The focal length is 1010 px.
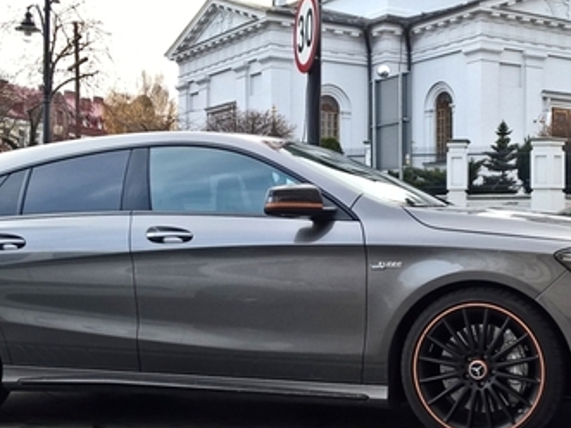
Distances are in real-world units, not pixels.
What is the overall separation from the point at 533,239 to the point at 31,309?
2.86 metres

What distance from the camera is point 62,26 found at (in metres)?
36.9

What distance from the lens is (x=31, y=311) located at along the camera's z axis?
5859 mm

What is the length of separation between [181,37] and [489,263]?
185 ft

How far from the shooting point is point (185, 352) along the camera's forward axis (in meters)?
5.44

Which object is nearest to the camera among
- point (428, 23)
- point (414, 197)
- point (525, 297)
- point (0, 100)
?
point (525, 297)

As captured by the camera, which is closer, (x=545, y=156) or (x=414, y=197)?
(x=414, y=197)

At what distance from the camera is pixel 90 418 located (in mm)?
6194

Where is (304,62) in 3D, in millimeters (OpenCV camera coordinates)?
(161, -1258, 8494)

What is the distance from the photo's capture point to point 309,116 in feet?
30.8

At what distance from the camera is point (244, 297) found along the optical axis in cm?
529

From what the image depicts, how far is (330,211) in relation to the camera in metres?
5.18

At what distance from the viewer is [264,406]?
628 centimetres

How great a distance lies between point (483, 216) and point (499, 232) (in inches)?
7.8

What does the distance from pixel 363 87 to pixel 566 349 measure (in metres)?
47.9

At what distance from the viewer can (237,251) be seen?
210 inches

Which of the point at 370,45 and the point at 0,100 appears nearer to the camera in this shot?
the point at 0,100

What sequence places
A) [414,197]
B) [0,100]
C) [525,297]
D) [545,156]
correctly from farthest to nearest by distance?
[0,100] > [545,156] > [414,197] > [525,297]

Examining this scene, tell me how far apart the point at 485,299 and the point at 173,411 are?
232 cm

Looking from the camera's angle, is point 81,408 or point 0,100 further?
point 0,100

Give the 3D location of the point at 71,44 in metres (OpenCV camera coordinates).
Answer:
(-7.55, -6.02, 36.91)

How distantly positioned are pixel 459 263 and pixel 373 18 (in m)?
48.8

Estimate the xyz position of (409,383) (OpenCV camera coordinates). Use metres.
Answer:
(0.61, 0.84, 4.95)
